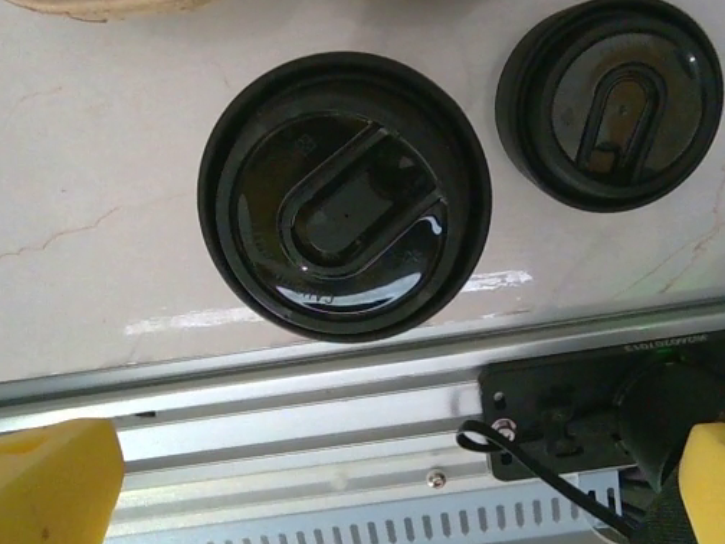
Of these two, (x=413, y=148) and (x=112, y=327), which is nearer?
(x=413, y=148)

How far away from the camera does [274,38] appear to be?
10.17 inches

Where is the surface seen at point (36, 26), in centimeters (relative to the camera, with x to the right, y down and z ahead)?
(-15.0, -11.3, 26.2)

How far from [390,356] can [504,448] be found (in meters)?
0.082

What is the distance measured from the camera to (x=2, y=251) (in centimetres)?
29.8

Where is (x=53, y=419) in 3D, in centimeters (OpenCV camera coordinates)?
(-17.0, 8.1, 32.4)

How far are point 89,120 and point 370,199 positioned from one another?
0.187m

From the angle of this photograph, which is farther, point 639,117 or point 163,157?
point 163,157

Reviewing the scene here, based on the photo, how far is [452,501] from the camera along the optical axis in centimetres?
33.3

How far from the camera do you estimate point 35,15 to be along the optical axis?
0.261 meters

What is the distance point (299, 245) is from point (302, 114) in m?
0.036

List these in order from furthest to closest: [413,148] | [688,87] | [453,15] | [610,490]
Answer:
[610,490] → [453,15] → [688,87] → [413,148]

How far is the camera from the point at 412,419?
31.7 centimetres

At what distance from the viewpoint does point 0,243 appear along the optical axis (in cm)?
29.7

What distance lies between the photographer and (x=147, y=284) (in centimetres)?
30.0

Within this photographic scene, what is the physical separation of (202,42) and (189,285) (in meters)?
0.120

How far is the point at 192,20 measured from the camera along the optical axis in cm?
25.8

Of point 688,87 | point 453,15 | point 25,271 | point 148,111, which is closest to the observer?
point 688,87

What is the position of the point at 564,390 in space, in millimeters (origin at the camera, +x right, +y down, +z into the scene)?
(111, 65, 305)

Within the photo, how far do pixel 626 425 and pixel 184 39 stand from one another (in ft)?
0.934

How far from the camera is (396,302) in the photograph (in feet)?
0.543

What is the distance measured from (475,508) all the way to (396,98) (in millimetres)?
268

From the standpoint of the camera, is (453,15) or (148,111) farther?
(148,111)
